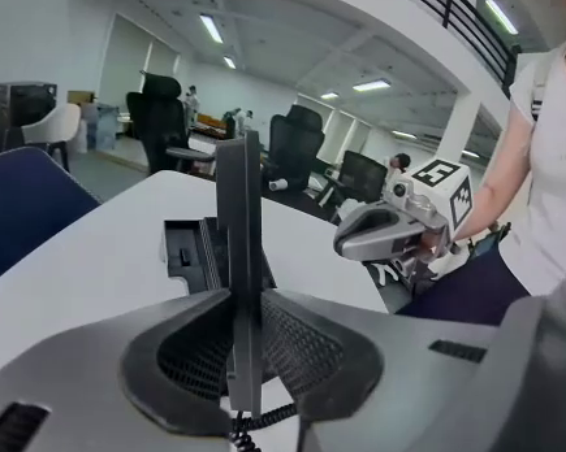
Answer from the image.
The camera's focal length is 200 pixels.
The surface at x=112, y=304 vs the surface at x=262, y=124, which is nearer the lens?
Answer:
The surface at x=112, y=304, by the look of it.
The surface at x=155, y=139 is how far from the camera?
Answer:
I'd estimate 0.88 m.
How far is the surface at x=341, y=112 from the surface at x=112, y=304?
Answer:
Somewhere around 5.62 m.
Estimate how far from the lens the surface at x=195, y=75 is.
Answer:
3.92 m from the camera.
quick q: the surface at x=143, y=209 farther from cam than the surface at x=262, y=35?
Answer:
No
How far is the surface at x=262, y=35 from the surface at x=262, y=124?
Answer:
The distance is about 2.14 m.
What is the Euclidean distance between the surface at x=195, y=75 and the surface at x=155, y=139?
Answer:
Around 4.87 m, point to point.
